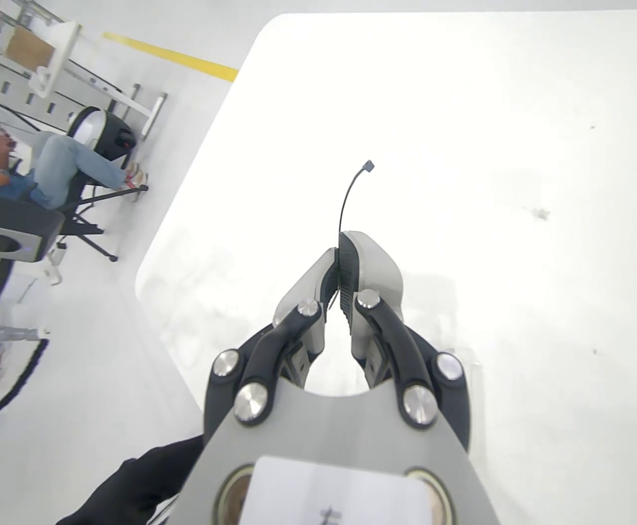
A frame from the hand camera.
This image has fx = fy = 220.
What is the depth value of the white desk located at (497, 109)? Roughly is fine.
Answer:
Roughly 21 cm
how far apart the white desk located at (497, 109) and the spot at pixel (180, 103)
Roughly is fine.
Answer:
Roughly 252 cm
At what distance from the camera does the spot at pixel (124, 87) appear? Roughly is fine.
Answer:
Roughly 256 cm
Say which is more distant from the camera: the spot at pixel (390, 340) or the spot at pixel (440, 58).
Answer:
The spot at pixel (440, 58)
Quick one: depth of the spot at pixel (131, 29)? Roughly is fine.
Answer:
Roughly 277 cm
